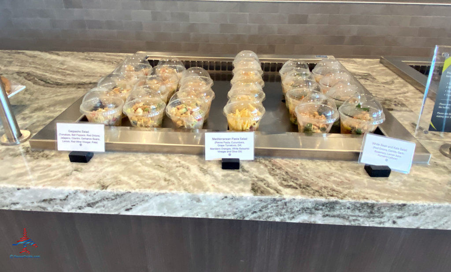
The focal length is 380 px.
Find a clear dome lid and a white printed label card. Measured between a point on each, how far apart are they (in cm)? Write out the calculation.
Clear dome lid: pixel (363, 109), depth ≈ 88.3 cm
White printed label card: pixel (387, 152), depth ≈ 75.0 cm
Gap across the image ≈ 9.4 cm
Depth gap = 88.3 - 75.0 = 13.3 cm
Total distance = sqrt(gap across the image^2 + depth gap^2) = sqrt(9.4^2 + 13.3^2) = 16.3 cm
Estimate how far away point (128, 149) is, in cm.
81.6
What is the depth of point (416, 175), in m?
0.757
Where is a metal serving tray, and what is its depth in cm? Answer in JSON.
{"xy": [265, 138], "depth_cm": 82.5}
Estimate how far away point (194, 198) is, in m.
0.721
